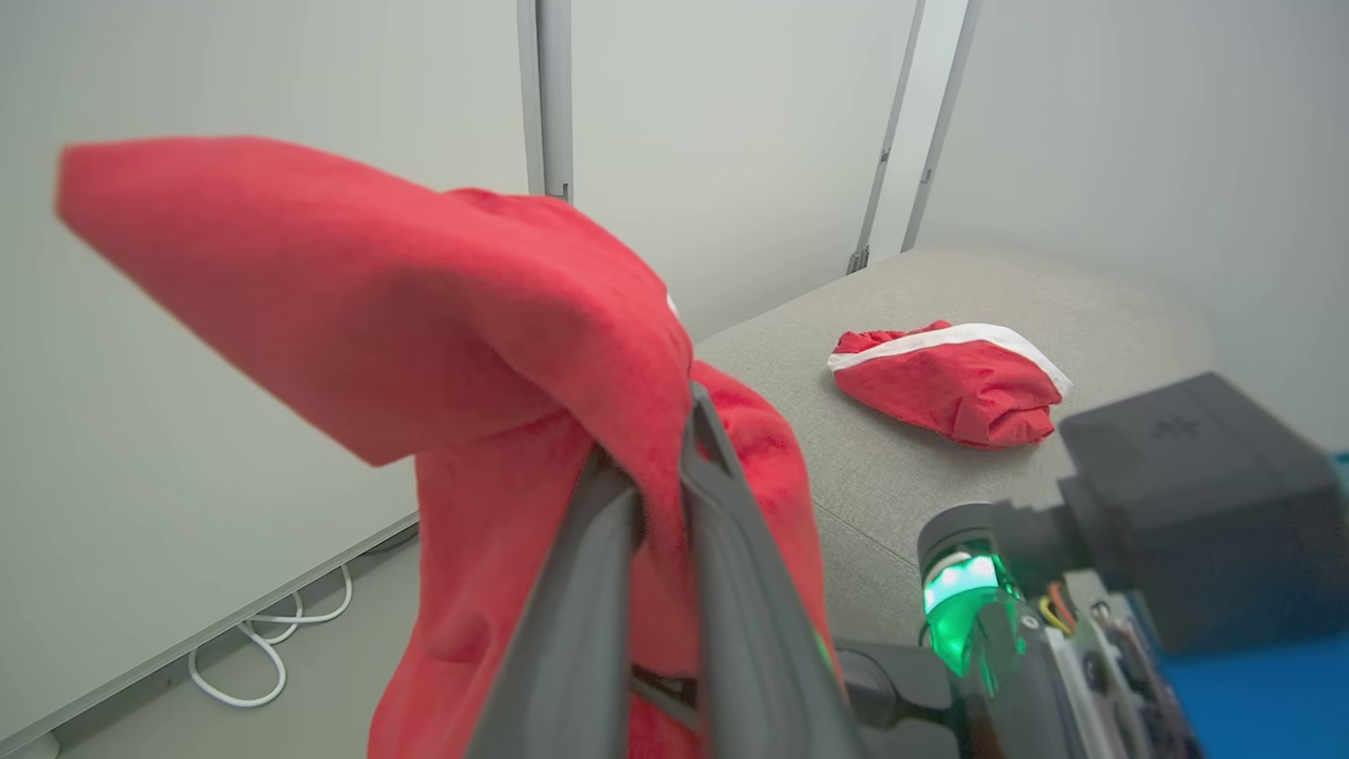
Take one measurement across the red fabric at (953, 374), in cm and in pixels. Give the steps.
Real span ≈ 8.0 cm
Edges: (932, 429), (966, 343)
Apparent span = √((966 - 932)² + (429 - 343)²) = 92 px
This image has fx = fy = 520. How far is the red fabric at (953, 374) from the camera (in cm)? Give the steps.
Distance from the camera = focal length × real span / apparent span = 520 × 8.0 / 92 = 45.2 cm
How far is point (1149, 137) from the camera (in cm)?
100.2
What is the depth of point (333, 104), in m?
0.490
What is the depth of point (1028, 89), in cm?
112.8
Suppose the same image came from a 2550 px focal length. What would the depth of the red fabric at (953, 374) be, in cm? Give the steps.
Distance from the camera = focal length × real span / apparent span = 2550 × 8.0 / 92 = 221.7 cm
